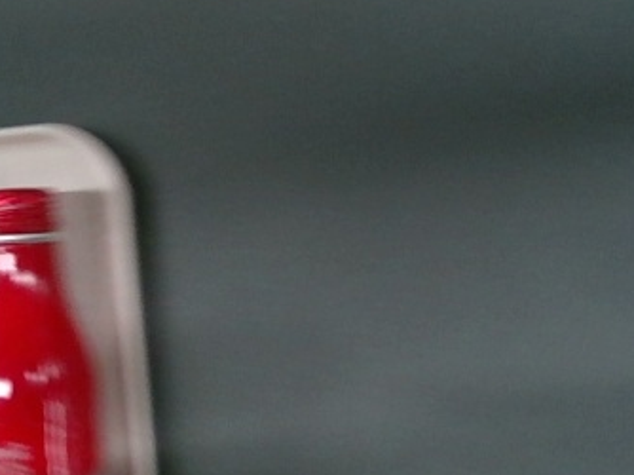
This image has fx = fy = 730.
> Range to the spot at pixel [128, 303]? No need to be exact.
Its depth is about 32 centimeters.
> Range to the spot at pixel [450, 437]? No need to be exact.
Its depth is about 31 centimeters.
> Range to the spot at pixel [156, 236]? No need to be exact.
Its depth is about 32 centimeters.
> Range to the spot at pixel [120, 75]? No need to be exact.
Its depth is about 32 centimeters.
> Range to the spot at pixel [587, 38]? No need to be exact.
Its depth is about 31 centimeters.
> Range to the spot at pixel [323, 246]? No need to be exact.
Its depth is about 32 centimeters.
